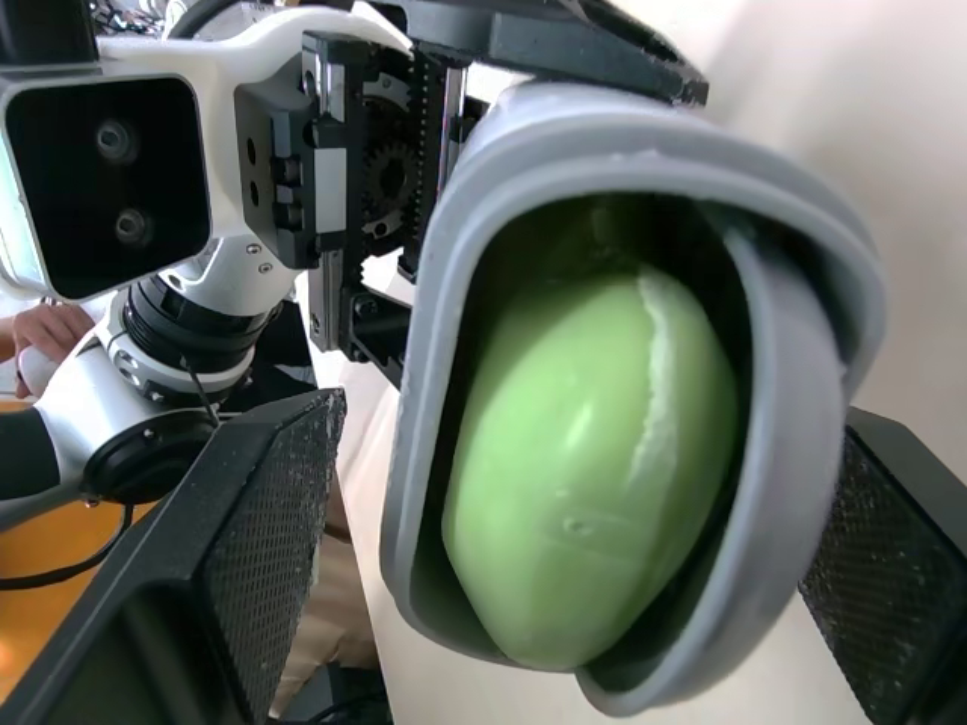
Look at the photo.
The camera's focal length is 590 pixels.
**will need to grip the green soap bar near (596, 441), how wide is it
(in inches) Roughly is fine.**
1in

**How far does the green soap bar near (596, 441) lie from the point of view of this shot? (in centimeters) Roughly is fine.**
5cm

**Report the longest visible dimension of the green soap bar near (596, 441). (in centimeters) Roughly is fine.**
5cm

